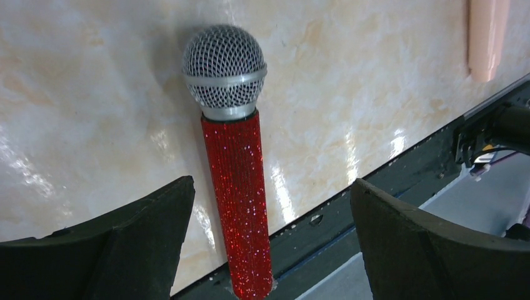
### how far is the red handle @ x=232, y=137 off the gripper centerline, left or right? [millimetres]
It comes to 23 mm to the left.

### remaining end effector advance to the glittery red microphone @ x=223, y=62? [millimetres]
46 mm ahead.

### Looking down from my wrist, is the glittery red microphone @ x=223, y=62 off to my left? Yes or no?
yes

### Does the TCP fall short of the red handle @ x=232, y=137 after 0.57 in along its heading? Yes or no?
yes

